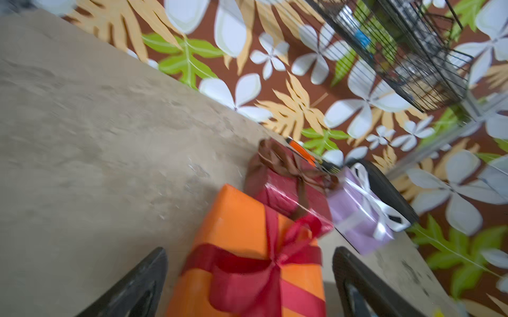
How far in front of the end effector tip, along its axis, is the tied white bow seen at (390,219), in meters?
0.215 meters

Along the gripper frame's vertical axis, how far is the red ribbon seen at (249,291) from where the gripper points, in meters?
down by 0.040 meters

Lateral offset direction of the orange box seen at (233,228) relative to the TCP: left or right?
left

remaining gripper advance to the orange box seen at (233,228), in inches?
2.4 inches

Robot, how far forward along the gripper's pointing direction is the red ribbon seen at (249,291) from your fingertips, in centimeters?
0.5 centimeters

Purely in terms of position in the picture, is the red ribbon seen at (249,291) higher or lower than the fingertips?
lower

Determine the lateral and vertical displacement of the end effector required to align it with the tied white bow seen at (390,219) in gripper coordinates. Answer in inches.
right by 11.4 inches and down by 7.5 inches

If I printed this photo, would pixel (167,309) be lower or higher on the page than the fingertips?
lower

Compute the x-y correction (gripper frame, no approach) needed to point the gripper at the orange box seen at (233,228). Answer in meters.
left by 0.018 meters and down by 0.047 meters

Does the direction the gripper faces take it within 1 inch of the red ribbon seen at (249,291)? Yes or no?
no

